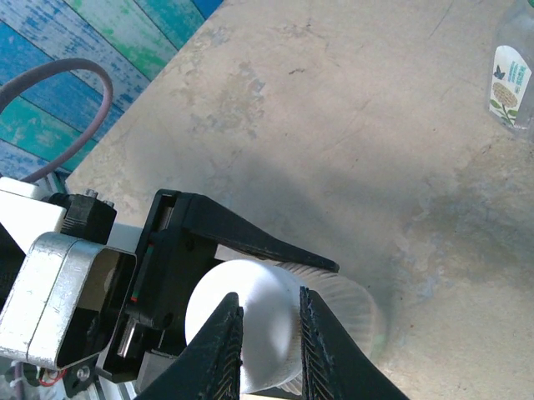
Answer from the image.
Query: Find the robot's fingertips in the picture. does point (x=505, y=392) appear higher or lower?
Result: lower
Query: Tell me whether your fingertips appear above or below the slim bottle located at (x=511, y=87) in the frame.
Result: below
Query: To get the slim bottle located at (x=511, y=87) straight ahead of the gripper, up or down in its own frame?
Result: up
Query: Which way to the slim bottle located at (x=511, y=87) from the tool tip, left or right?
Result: right
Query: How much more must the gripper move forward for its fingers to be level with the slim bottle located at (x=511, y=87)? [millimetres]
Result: approximately 177 mm
